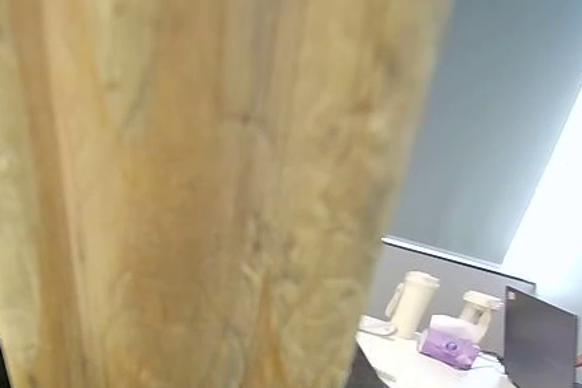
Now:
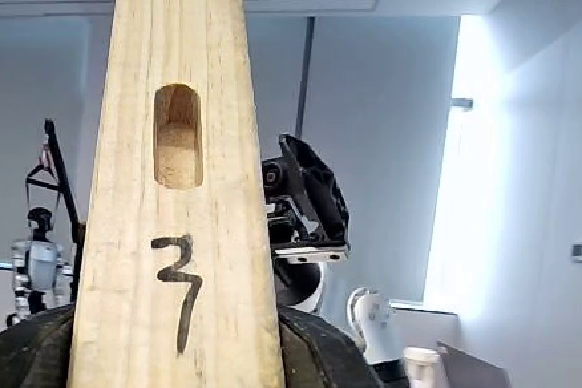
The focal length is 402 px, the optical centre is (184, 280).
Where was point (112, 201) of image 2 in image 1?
moved
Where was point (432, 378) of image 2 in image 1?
[487, 325]
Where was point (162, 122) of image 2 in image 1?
moved
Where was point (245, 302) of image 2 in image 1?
moved
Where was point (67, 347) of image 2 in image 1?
on the gripper
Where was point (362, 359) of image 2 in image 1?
on the gripper
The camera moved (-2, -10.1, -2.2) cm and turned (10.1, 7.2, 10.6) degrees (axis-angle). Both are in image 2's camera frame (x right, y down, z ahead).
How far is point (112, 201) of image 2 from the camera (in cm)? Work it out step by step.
Match in image 1: it moved, so can't triangulate
Estimated depth ≈ 8.8 cm
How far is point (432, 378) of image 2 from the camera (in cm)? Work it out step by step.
Match in image 1: (487, 325)
Lens distortion: small
Corrected for the turn = (487, 325) rotated by (-10.1, -7.2, -10.6) degrees = (429, 342)
Shift in y = 342 − 378 = -36 px
Pixels from centre = 342 − 280 = 62 px
Depth = (focal length × move down − pixels from centre × move ahead) / shift = (402 × (-10.1) − 62 × (-2.2)) / (-36) = (-4060.2 − (-136.4)) / (-36) = -3923.8 / (-36) = 109.0 cm
